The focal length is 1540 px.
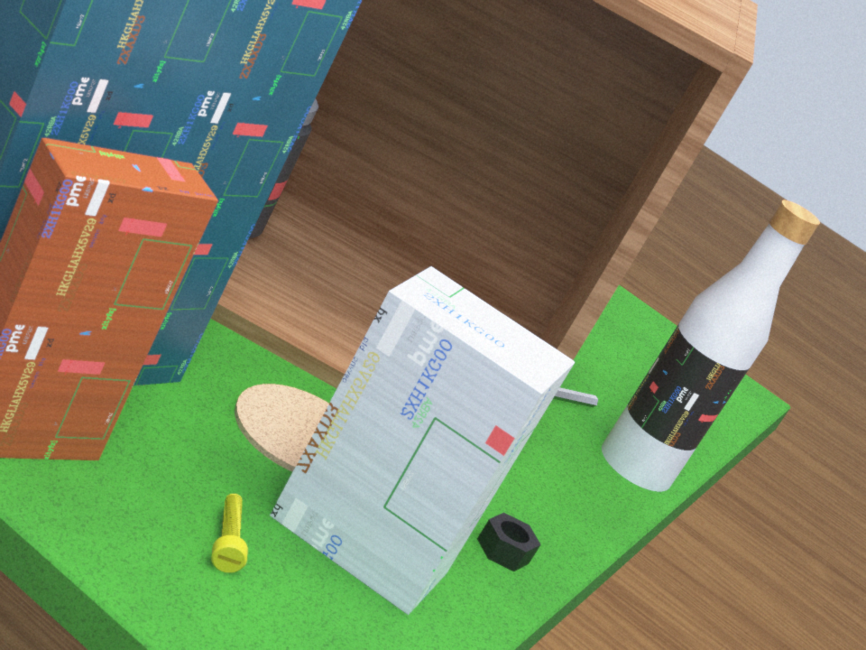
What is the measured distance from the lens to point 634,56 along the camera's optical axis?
1.13 metres

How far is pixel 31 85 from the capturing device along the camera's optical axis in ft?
2.43

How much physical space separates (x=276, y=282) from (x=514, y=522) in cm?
26.5

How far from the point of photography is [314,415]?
99.7 cm

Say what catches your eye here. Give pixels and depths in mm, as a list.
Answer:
- nut (508,542): 952 mm

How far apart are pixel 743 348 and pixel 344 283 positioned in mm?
301

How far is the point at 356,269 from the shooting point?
1192 mm

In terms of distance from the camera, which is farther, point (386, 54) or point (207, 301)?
point (386, 54)

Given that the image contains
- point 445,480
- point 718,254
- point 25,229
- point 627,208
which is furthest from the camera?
point 718,254

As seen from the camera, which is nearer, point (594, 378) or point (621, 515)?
point (621, 515)

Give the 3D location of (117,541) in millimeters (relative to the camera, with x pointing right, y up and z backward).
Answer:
(-166, -113, -807)

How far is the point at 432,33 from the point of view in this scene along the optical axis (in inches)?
45.63

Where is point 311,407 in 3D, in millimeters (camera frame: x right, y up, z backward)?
(-79, -54, -1004)

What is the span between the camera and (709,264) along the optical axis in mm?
4432

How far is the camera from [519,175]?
3.888 ft

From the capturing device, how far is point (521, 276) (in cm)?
121.4

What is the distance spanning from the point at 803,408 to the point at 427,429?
10.298 ft

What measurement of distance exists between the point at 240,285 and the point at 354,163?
7.03 inches
